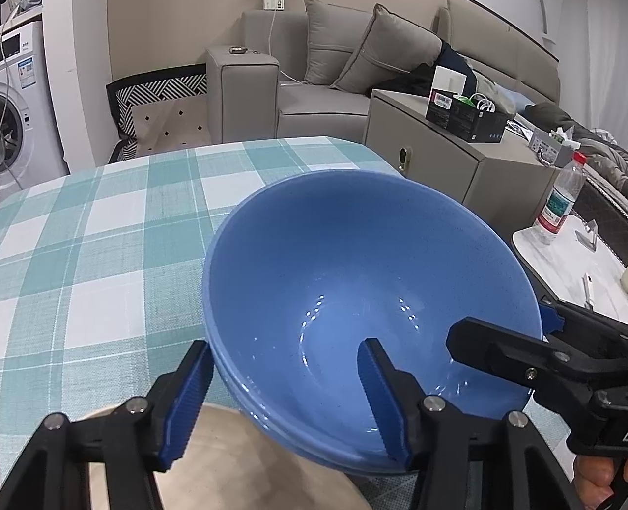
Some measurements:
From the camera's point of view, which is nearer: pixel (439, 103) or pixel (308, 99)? pixel (439, 103)
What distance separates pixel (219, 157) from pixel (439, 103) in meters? 0.452 metres
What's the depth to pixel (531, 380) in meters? 0.086 metres
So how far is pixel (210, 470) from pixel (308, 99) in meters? 1.163 metres
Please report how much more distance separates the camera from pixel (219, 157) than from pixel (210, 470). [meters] 0.291 metres
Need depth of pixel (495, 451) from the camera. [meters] 0.060 metres
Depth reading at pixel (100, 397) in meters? 0.154 metres
